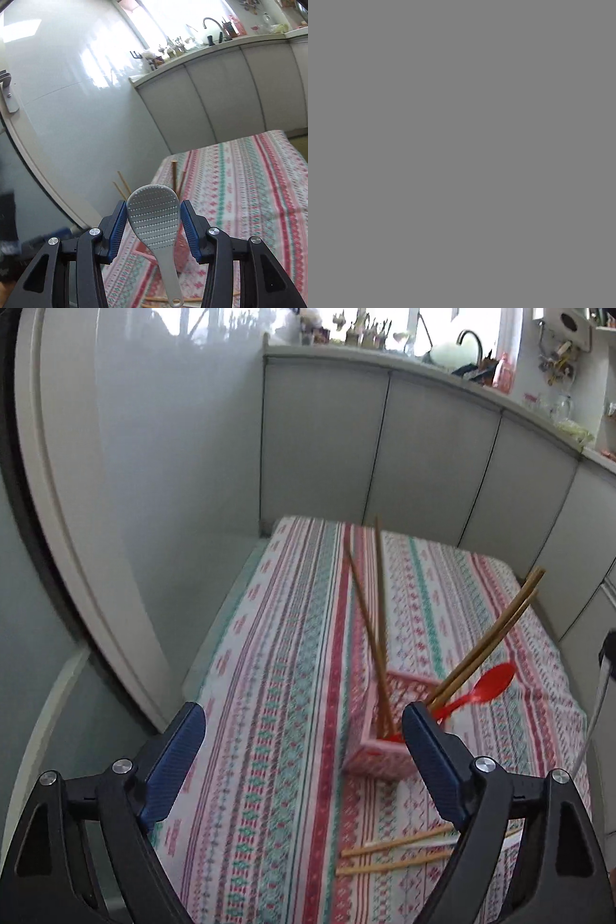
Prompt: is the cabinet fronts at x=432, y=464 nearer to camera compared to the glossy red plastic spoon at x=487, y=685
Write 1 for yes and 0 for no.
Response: 0

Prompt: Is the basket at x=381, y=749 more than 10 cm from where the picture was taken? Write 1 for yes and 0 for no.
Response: 1

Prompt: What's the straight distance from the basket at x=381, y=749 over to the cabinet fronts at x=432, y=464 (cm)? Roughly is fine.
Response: 98 cm.

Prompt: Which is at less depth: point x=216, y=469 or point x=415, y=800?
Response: Point x=415, y=800.

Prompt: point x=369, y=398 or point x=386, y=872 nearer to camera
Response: Point x=386, y=872.

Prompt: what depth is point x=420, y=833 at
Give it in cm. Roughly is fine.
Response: 22 cm.

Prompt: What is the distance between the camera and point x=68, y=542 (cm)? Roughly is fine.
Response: 15 cm.

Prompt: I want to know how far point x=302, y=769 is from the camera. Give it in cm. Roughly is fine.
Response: 27 cm.

